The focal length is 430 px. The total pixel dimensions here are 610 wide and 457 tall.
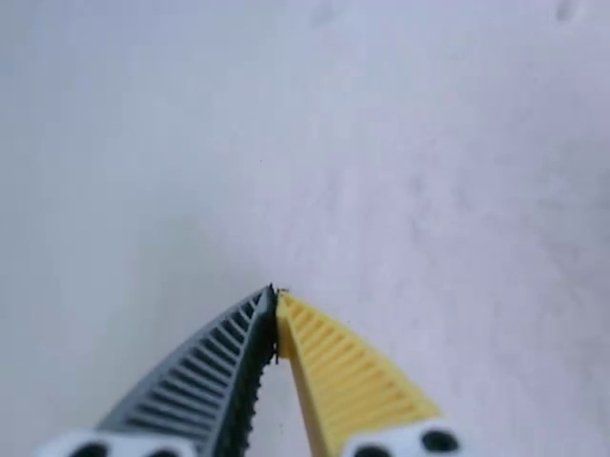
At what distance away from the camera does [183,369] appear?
0.092m

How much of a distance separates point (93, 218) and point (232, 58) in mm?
144

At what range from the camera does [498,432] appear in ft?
0.538

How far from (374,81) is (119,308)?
197mm

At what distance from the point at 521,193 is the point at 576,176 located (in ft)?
0.083

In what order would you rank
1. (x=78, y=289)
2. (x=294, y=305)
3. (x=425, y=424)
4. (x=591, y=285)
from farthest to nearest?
1. (x=78, y=289)
2. (x=591, y=285)
3. (x=294, y=305)
4. (x=425, y=424)

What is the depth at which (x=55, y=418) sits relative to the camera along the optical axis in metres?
0.216

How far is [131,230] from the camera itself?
25.7 centimetres

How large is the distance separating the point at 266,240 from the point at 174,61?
176 millimetres

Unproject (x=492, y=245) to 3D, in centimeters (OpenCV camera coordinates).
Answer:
(8.5, 0.7, 19.7)

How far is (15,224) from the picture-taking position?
0.936ft

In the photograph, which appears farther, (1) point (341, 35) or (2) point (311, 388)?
(1) point (341, 35)

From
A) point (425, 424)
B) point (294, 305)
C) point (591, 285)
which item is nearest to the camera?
point (425, 424)

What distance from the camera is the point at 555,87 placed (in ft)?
0.740

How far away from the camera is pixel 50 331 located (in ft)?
0.788

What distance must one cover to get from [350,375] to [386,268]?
114mm

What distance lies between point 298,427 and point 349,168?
5.22 inches

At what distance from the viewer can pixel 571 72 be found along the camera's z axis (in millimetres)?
227

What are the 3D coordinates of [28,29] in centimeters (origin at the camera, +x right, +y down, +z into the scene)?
(-26.0, -18.7, 40.0)

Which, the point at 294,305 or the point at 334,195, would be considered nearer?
the point at 294,305

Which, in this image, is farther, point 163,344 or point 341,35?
point 341,35

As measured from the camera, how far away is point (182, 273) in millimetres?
234

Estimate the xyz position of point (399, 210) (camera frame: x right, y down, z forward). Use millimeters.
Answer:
(47, -10, 217)
